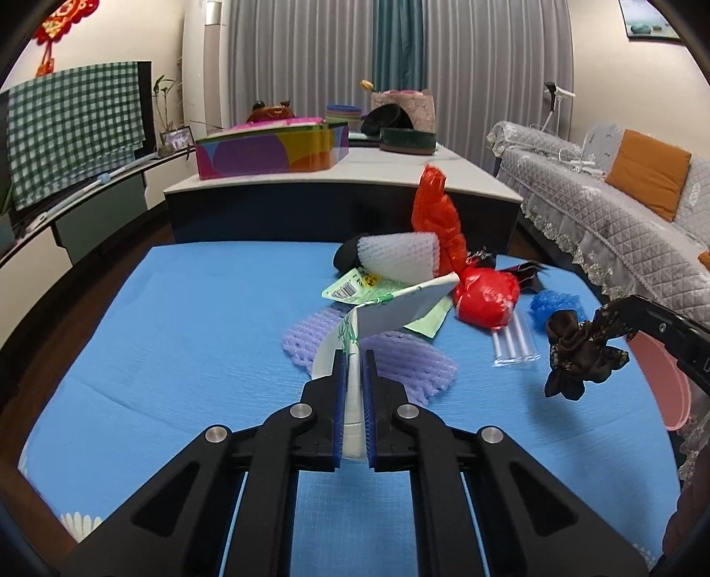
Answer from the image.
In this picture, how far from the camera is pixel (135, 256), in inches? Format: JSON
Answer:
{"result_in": 42.2}
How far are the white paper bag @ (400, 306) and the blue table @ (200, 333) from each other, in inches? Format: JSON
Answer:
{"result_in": 8.5}
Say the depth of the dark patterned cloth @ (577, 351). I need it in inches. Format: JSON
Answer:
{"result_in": 5.5}
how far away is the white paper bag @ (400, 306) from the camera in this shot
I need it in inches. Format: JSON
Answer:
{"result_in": 5.9}
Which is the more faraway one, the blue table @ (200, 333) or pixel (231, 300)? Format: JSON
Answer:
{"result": "pixel (231, 300)"}
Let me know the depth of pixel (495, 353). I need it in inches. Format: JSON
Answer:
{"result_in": 9.3}
